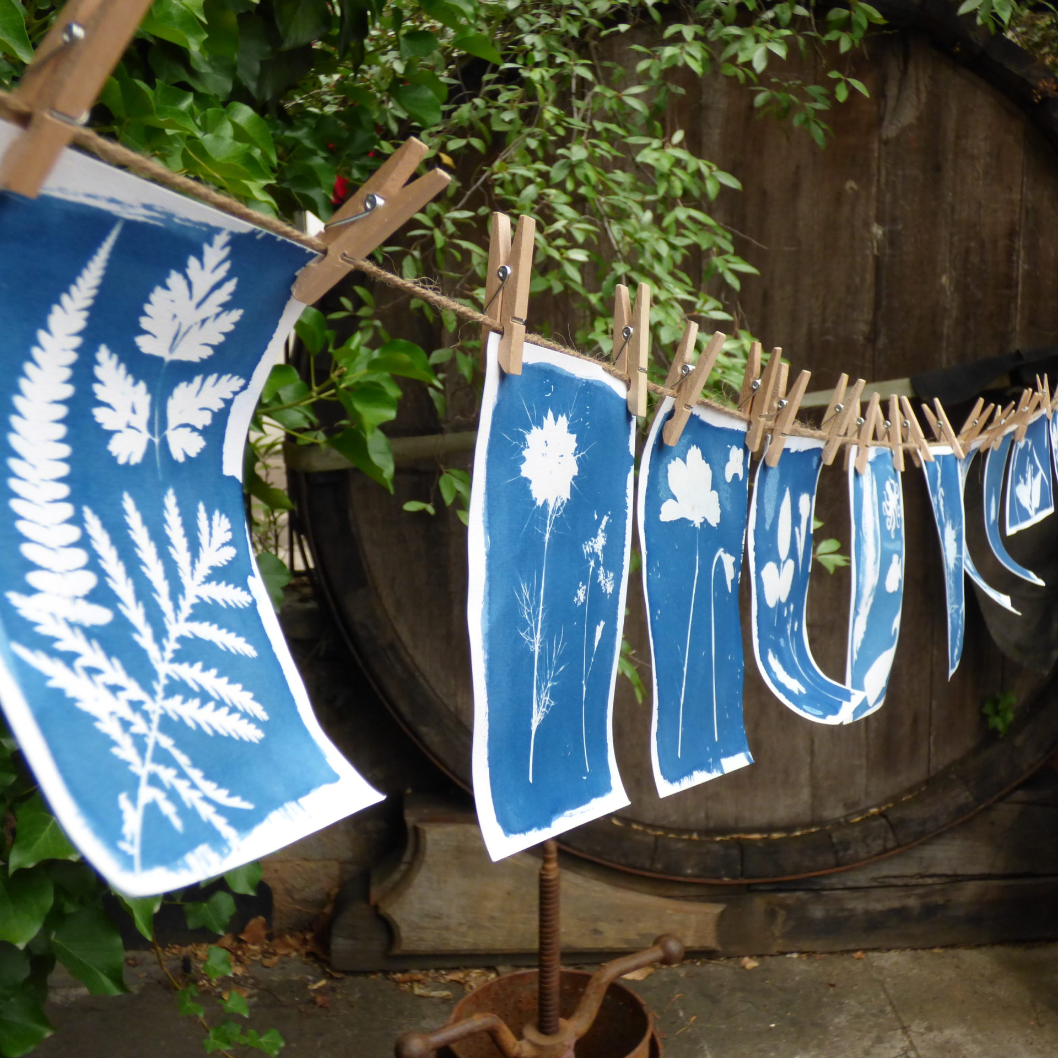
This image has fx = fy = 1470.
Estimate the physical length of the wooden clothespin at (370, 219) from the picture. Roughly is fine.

about 0.07 metres

